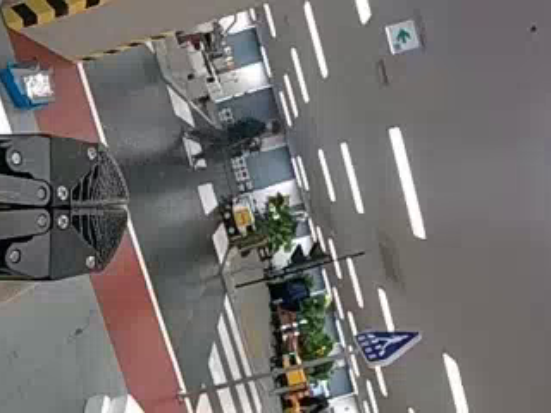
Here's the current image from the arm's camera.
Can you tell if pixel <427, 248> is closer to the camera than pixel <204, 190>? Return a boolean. true
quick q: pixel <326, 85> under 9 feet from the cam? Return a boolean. false
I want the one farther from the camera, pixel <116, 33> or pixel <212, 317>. pixel <212, 317>
